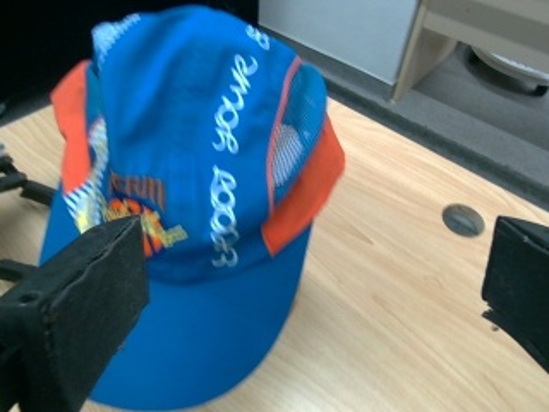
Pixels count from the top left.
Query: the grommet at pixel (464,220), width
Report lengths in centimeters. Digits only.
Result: 4.9
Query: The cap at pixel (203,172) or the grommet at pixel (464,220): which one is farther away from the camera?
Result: grommet
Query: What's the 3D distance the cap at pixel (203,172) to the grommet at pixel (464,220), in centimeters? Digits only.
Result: 36.8
